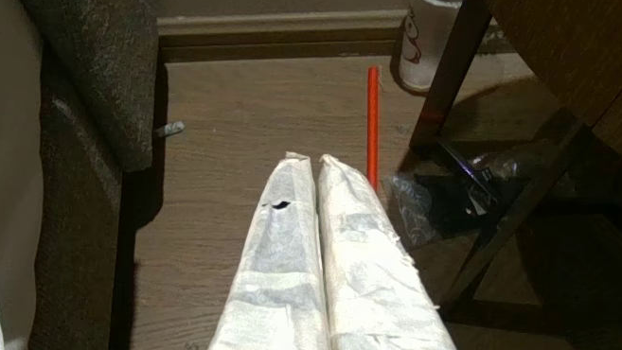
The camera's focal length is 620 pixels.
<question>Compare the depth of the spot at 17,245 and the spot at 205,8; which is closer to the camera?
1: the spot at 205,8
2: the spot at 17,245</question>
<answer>2</answer>
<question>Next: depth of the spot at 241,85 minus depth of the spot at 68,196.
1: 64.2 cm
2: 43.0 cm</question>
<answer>2</answer>
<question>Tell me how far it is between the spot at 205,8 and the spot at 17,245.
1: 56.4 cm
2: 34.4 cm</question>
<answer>1</answer>
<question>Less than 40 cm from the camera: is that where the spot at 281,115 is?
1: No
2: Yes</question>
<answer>1</answer>
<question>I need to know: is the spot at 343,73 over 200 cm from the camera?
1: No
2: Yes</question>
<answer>1</answer>
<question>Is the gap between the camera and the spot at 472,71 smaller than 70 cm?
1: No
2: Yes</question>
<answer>1</answer>
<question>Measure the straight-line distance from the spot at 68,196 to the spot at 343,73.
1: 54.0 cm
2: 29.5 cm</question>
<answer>1</answer>
